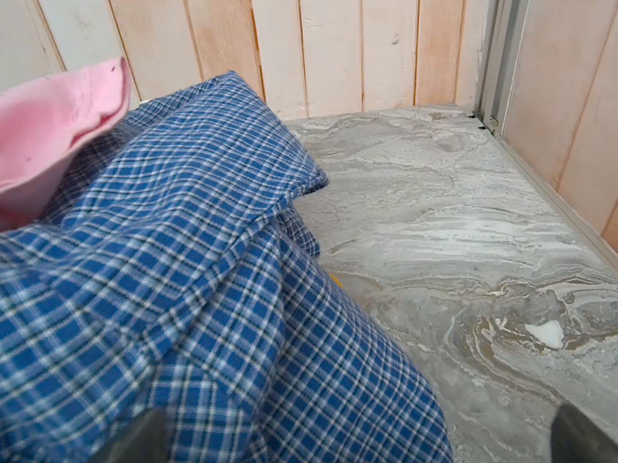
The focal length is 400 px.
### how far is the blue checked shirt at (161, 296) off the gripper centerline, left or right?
Left 5.0 centimetres.

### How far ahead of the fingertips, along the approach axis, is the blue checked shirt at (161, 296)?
2.2 centimetres.

